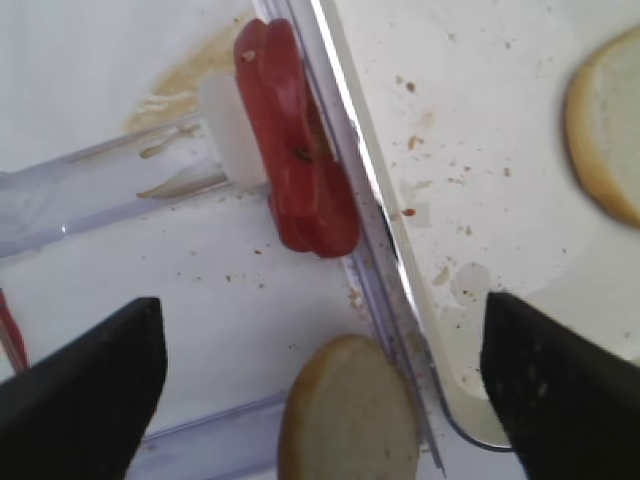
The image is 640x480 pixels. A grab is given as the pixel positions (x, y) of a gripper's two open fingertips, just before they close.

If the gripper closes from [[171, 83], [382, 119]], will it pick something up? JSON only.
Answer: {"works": true}

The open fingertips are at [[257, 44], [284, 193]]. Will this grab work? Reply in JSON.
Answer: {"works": false, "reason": "too_narrow"}

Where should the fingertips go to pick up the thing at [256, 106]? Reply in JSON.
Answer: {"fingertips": [[208, 179], [356, 122]]}

